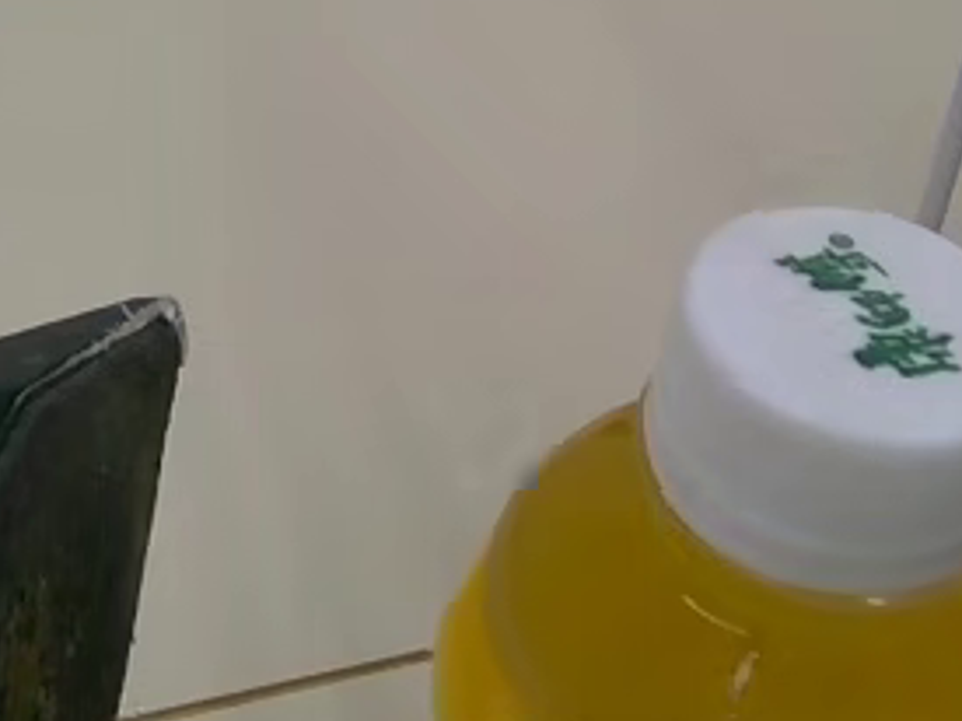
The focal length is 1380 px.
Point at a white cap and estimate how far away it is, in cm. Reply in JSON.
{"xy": [844, 386], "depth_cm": 9.6}
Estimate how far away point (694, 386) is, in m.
0.100
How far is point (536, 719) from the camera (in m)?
0.114
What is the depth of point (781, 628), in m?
0.107
